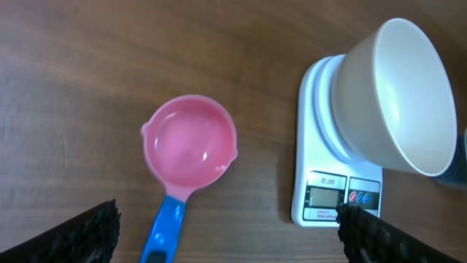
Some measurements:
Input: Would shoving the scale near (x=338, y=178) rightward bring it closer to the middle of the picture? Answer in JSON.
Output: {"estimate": "no"}
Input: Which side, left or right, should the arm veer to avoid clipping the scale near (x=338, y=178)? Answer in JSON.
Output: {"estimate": "left"}
